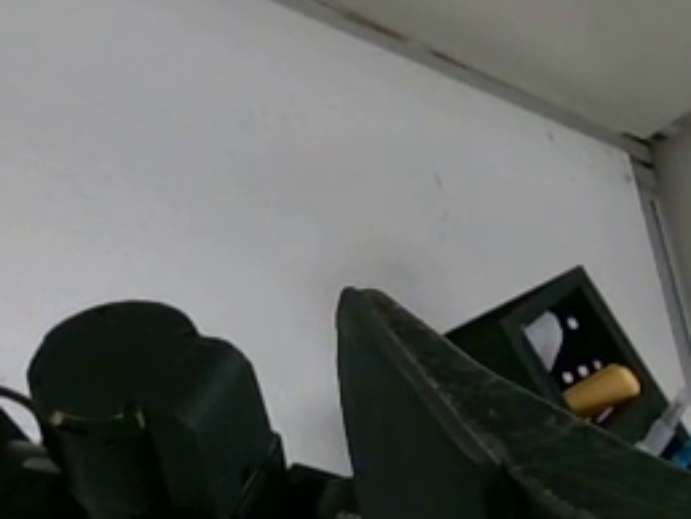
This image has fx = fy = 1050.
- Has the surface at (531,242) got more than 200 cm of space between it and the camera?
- no
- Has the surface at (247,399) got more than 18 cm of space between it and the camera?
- yes
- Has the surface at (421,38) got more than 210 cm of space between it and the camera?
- no
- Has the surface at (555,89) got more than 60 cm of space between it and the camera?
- yes
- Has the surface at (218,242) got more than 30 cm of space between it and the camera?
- yes
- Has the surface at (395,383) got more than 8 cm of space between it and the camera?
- yes
